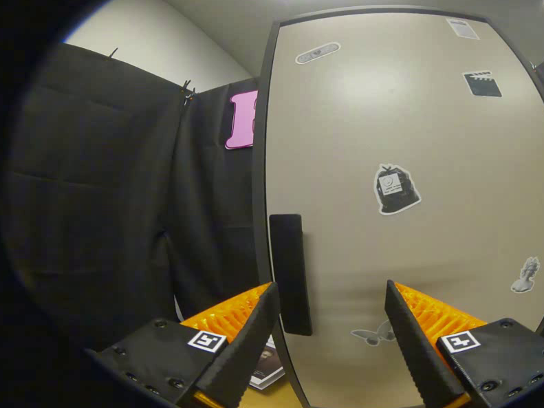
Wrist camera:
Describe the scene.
A gripper with orange ribbed pads and black-and-white markers faces a large beige panel with a dark frame and a black handle. Several grey and white stickers are scattered over the panel. Black fabric hangs to the left, with a pink object near the panel's edge.
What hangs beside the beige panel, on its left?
A black curtain hangs to the left of the beige panel.
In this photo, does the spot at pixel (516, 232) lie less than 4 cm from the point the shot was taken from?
no
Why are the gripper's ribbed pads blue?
The gripper's ribbed pads aren't blue; they are orange.
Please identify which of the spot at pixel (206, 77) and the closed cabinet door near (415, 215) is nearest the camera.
the closed cabinet door near (415, 215)
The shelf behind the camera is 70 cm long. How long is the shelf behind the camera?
The shelf behind the camera is 70 cm long.
